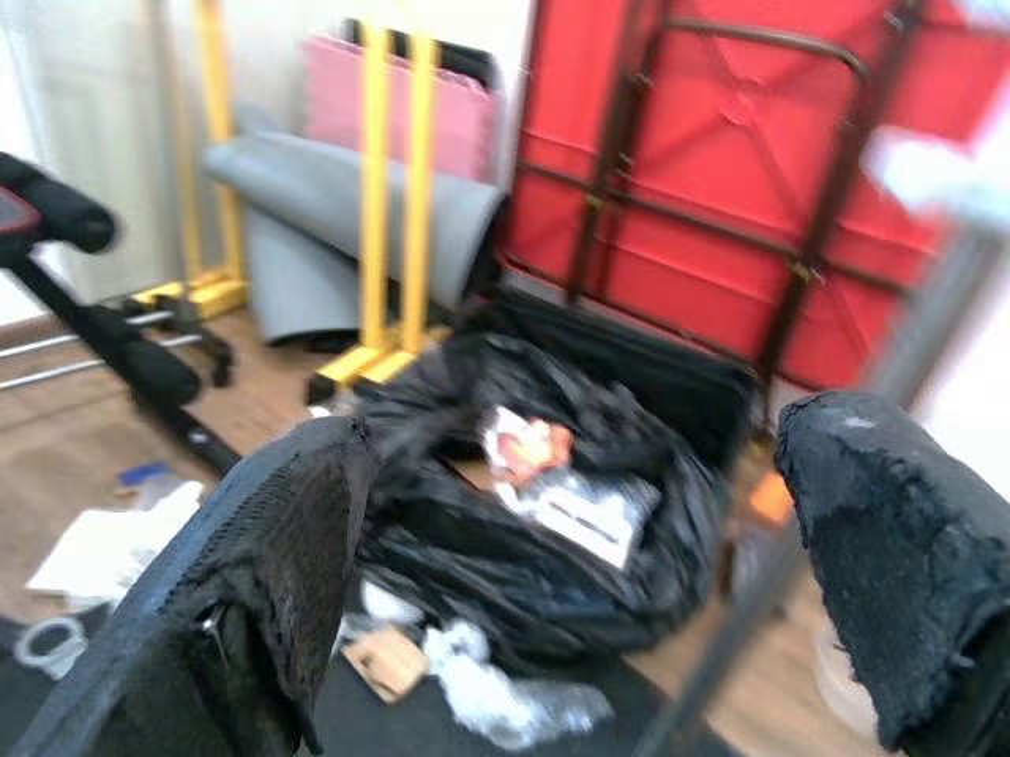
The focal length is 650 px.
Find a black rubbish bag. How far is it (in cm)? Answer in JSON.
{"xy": [444, 544], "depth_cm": 84.0}
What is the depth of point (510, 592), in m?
0.775
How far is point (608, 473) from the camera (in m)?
0.924
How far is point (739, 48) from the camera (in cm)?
98.0
